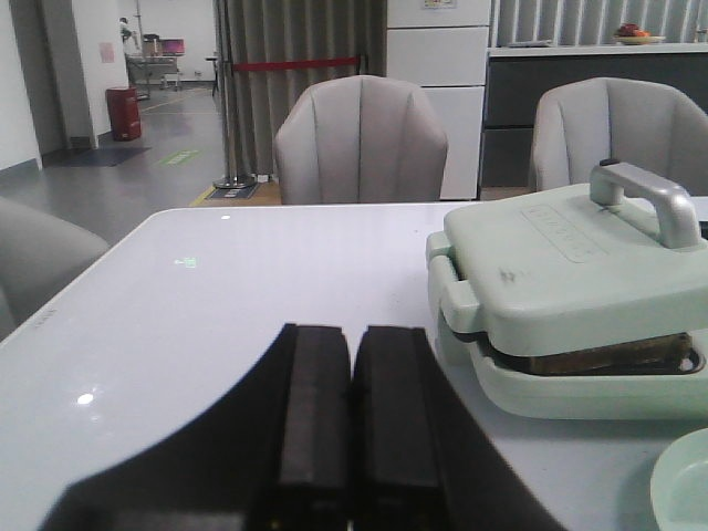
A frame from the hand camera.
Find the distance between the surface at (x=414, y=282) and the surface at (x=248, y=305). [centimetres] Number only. 19.2
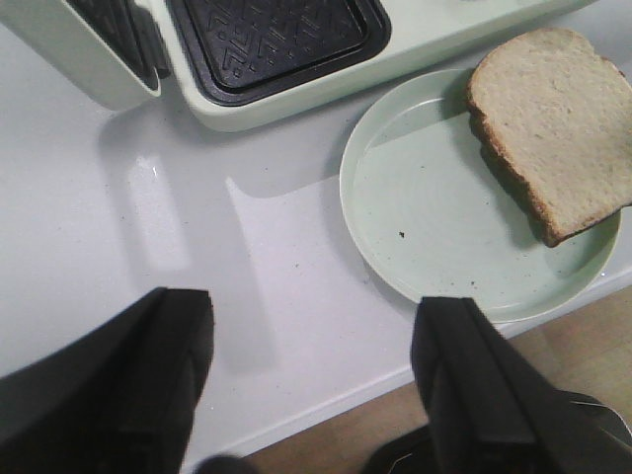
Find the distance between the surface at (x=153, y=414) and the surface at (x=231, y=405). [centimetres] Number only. 24.8
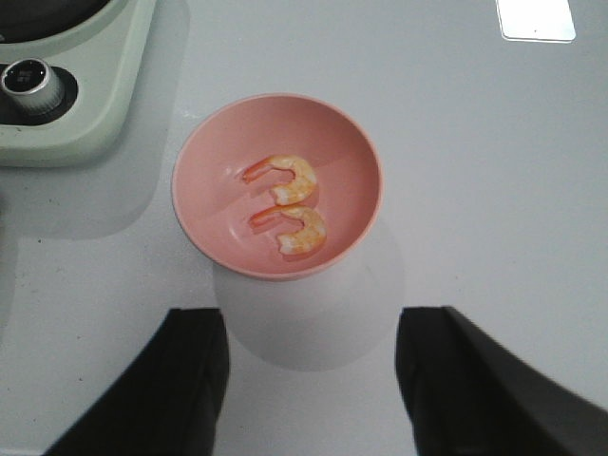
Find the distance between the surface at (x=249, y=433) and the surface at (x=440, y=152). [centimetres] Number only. 25.1
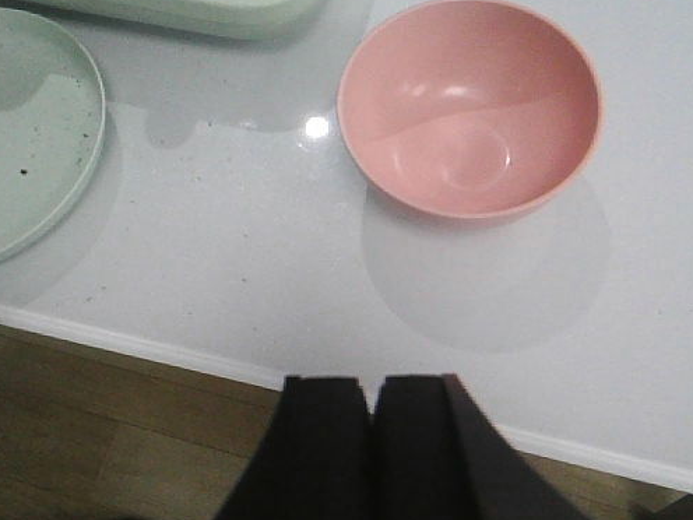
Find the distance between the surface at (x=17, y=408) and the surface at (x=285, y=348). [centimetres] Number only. 101.3
